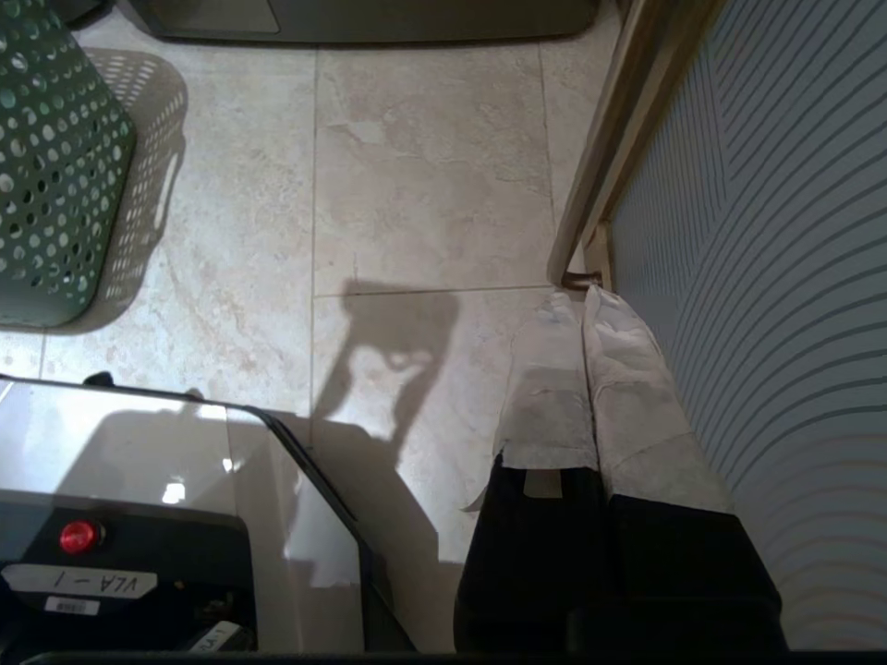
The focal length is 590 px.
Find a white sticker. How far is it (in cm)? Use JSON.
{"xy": [36, 578], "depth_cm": 47.5}
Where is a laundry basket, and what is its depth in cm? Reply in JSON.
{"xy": [32, 118], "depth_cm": 61.2}
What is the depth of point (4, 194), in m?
0.583
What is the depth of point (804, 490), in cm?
32.8
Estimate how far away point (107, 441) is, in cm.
50.1
